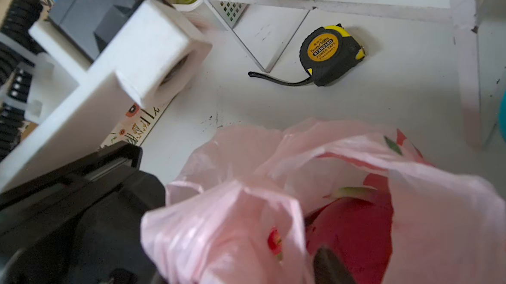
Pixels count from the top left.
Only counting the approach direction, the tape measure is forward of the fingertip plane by twenty-nine centimetres.
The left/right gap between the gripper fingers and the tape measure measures twelve centimetres right.
